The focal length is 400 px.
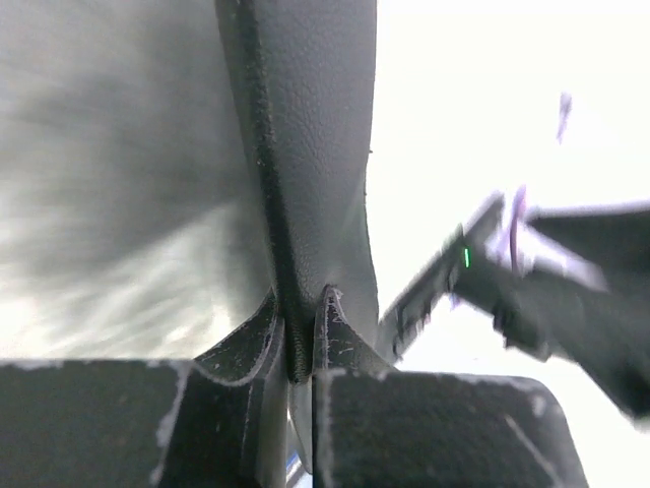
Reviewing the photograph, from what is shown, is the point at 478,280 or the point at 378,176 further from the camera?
the point at 478,280

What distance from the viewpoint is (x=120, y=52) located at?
0.367ft

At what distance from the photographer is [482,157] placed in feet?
1.218

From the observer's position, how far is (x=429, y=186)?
12.26 inches

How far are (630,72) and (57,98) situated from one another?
1.887 ft

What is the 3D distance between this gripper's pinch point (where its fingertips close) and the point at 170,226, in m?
0.058

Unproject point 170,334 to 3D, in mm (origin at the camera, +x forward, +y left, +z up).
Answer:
(177, 69, -40)

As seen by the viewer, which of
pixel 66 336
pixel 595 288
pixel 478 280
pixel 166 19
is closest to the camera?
pixel 166 19

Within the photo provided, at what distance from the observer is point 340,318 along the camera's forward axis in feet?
0.351

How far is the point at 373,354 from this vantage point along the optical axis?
0.277 ft

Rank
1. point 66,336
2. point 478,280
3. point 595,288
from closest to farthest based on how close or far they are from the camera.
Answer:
1. point 66,336
2. point 595,288
3. point 478,280

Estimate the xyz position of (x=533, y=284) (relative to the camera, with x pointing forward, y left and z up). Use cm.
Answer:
(18.2, -9.7, -1.7)

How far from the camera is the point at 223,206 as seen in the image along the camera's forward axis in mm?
167

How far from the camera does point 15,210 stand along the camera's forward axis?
0.363ft

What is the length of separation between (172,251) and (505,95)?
0.317m

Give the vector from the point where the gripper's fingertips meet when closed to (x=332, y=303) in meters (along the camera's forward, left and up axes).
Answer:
(-0.028, -0.009, 0.000)

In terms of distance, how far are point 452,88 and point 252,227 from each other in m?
0.175

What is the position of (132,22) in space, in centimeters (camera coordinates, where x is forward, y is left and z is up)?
(11.1, 5.4, 6.3)

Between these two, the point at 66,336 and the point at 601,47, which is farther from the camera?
the point at 601,47

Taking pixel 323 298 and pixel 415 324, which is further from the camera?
pixel 415 324

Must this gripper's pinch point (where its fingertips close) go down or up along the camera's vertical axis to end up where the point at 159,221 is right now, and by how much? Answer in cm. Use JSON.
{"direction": "up", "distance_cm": 2.7}

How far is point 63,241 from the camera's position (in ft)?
0.407

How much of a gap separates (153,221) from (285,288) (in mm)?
63

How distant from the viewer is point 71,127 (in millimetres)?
111

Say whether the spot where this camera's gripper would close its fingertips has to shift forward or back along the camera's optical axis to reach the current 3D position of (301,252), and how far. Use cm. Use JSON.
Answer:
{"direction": "back", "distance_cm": 3.2}

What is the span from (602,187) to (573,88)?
0.155 metres

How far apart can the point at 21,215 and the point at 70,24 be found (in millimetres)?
53
